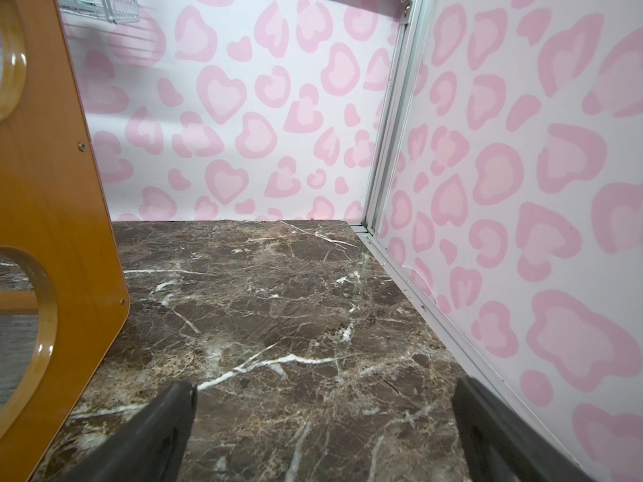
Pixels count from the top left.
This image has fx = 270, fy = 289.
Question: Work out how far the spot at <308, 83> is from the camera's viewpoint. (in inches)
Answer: 18.2 inches

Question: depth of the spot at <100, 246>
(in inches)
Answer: 8.6 inches

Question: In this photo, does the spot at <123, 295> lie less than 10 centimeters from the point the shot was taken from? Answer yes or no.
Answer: no

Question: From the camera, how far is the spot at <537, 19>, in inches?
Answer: 11.3 inches

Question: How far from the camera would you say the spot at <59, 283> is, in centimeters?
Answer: 17.6 centimeters

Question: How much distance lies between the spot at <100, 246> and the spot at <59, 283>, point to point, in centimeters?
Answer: 4.9 centimeters

